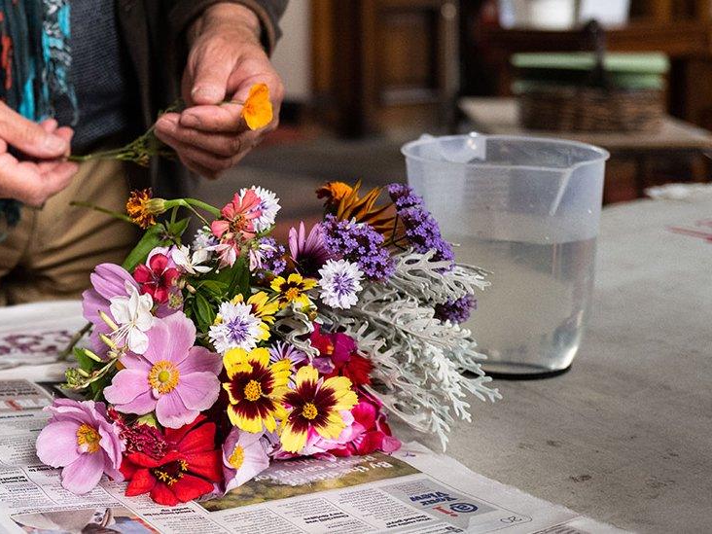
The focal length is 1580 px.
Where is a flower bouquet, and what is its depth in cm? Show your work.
Location: (263, 341)
Edges: (49, 408), (480, 275)
Apparent size = √((480 − 49)² + (408 − 275)²) = 451 px
Actual size ≈ 32.6 cm
Depth = focal length × actual size / apparent size = 1580 × 32.6 / 451 = 114.2 cm
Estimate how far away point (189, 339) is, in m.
1.12
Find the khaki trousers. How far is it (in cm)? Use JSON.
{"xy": [23, 252], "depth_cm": 174.4}
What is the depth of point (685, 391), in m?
1.30
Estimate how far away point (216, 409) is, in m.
1.13
